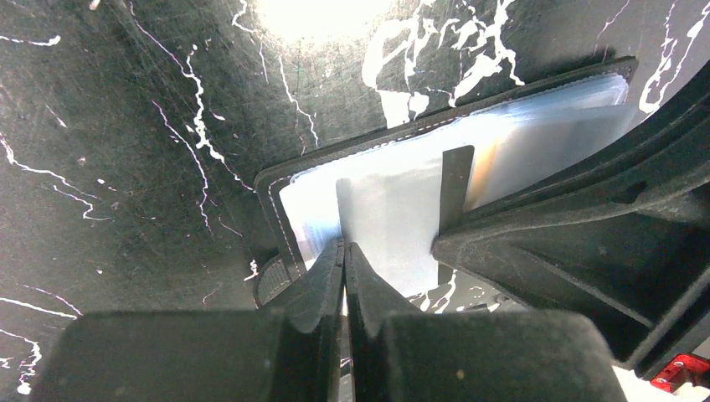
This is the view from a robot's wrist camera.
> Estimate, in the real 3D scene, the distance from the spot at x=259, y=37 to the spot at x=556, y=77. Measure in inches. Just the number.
4.5
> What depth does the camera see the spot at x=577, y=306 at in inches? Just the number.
5.5
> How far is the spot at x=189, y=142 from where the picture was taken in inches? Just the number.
4.0
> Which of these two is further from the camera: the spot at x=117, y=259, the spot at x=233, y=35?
spot at x=117, y=259
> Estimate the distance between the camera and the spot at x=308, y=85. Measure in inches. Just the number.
4.1
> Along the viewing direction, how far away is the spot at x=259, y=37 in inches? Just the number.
3.6
